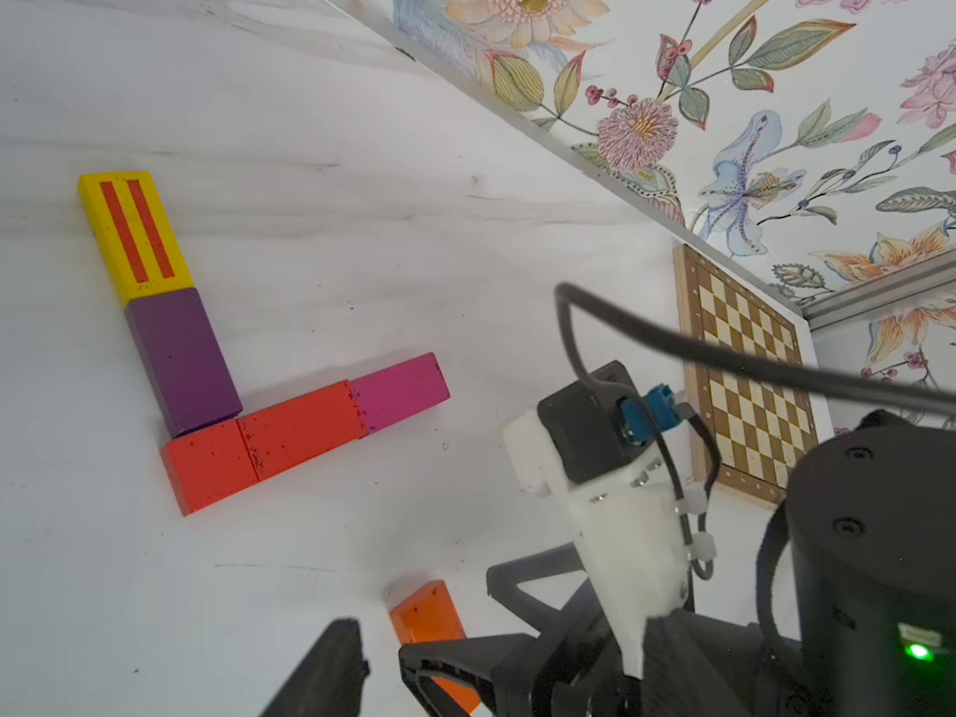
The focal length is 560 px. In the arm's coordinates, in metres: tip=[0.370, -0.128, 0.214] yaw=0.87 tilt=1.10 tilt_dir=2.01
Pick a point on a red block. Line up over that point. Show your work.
Red block: at (307, 425)
Going straight down, the gripper lands at: (197, 649)
Offset right in the picture ≈ 0.026 m
Offset up in the picture ≈ 0.092 m
Picture right, in the arm's axes = (cos(yaw), sin(yaw)) = (cos(0.87), sin(0.87)) = (0.645, 0.764)
Picture up, in the arm's axes = (-sin(yaw), cos(yaw)) = (-0.764, 0.645)
Move = offset right · picture right + offset up · picture up = 0.026 · (0.645, 0.764) + 0.092 · (-0.764, 0.645) = (-0.054, 0.079) m
New position = tip + move = (0.370, -0.128) + (-0.054, 0.079) = (0.316, -0.049) m
Length of the move = √((-0.054)² + 0.079²) = 0.096 m
Lined up already (within 0.02 m)? 0.096 ≥ 0.02, so no
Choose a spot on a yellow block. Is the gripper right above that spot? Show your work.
Yellow block: at (123, 205)
Going straight down, the gripper lands at: (197, 649)
Offset right in the picture ≈ -0.074 m
Offset up in the picture ≈ 0.168 m
Picture right, in the arm's axes = (cos(yaw), sin(yaw)) = (cos(0.87), sin(0.87)) = (0.645, 0.764)
Picture up, in the arm's axes = (-sin(yaw), cos(yaw)) = (-0.764, 0.645)
Move = offset right · picture right + offset up · picture up = -0.074 · (0.645, 0.764) + 0.168 · (-0.764, 0.645) = (-0.176, 0.052) m
New position = tip + move = (0.370, -0.128) + (-0.176, 0.052) = (0.194, -0.076) m
Length of the move = √((-0.176)² + 0.052²) = 0.184 m
Lined up (within 0.02 m)? 0.184 ≥ 0.02, so no
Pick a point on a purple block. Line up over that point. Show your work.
Purple block: at (168, 320)
Going straight down, the gripper lands at: (197, 649)
Offset right in the picture ≈ -0.044 m
Offset up in the picture ≈ 0.124 m
Picture right, in the arm's axes = (cos(yaw), sin(yaw)) = (cos(0.87), sin(0.87)) = (0.645, 0.764)
Picture up, in the arm's axes = (-sin(yaw), cos(yaw)) = (-0.764, 0.645)
Move = offset right · picture right + offset up · picture up = -0.044 · (0.645, 0.764) + 0.124 · (-0.764, 0.645) = (-0.123, 0.046) m
New position = tip + move = (0.370, -0.128) + (-0.123, 0.046) = (0.247, -0.082) m
Length of the move = √((-0.123)² + 0.046²) = 0.131 m
Lined up already (within 0.02 m)? 0.131 ≥ 0.02, so no
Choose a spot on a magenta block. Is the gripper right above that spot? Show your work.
Magenta block: at (391, 394)
Going straight down, the gripper lands at: (197, 649)
Offset right in the picture ≈ 0.069 m
Offset up in the picture ≈ 0.118 m
Picture right, in the arm's axes = (cos(yaw), sin(yaw)) = (cos(0.87), sin(0.87)) = (0.645, 0.764)
Picture up, in the arm's axes = (-sin(yaw), cos(yaw)) = (-0.764, 0.645)
Move = offset right · picture right + offset up · picture up = 0.069 · (0.645, 0.764) + 0.118 · (-0.764, 0.645) = (-0.046, 0.129) m
New position = tip + move = (0.370, -0.128) + (-0.046, 0.129) = (0.324, 0.001) m
Length of the move = √((-0.046)² + 0.129²) = 0.137 m
Lined up (within 0.02 m)? 0.137 ≥ 0.02, so no
